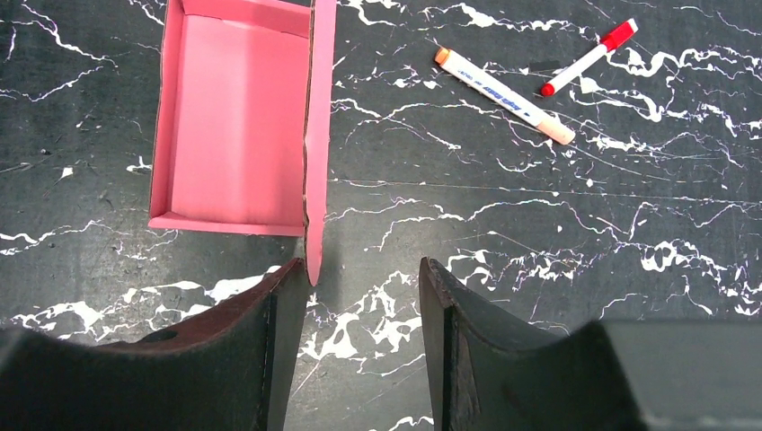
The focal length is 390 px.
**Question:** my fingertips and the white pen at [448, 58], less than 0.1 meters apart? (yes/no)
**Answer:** No

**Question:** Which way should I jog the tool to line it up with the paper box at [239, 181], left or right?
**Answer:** Left

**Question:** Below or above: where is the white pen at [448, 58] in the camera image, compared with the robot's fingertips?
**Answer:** Above

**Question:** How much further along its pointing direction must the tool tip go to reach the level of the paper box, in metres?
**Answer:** 0.08 meters

